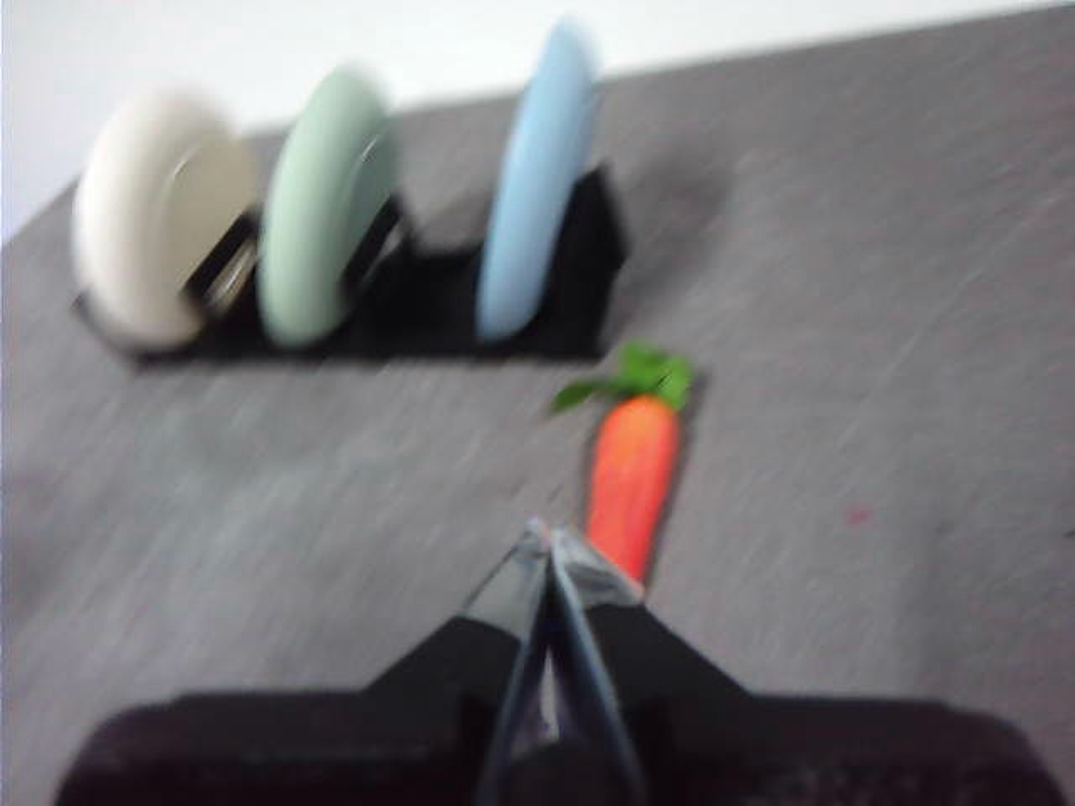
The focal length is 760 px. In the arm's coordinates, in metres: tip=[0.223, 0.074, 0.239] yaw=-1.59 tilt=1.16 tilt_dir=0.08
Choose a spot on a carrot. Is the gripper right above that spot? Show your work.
Carrot: pixel (634, 479)
Spot straight below the gripper: below the picture
Error right in the picture ≈ 0.001 m
Error up in the picture ≈ 0.166 m
Picture right, in the arm's axes = (cos(yaw), sin(yaw)) = (cos(-1.59), sin(-1.59)) = (-0.019, -1.000)
Picture up, in the arm's axes = (-sin(yaw), cos(yaw)) = (1.000, -0.019)
Move = error right × picture right + error up × picture up = 0.001 × (-0.019, -1.000) + 0.166 × (1.000, -0.019) = (0.166, -0.004) m
Goal = tip + move = (0.223, 0.074) + (0.166, -0.004) = (0.389, 0.070) m
Length of the move = √(0.166² + (-0.004)²) = 0.166 m
Lined up (within 0.02 m)? 0.166 ≥ 0.02, so no
